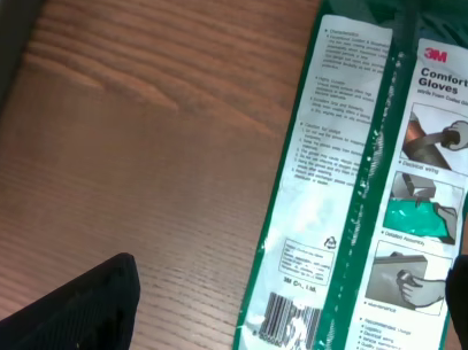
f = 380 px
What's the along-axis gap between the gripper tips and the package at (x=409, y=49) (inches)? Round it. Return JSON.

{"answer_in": 7}

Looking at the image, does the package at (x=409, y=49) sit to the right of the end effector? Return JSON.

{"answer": true}

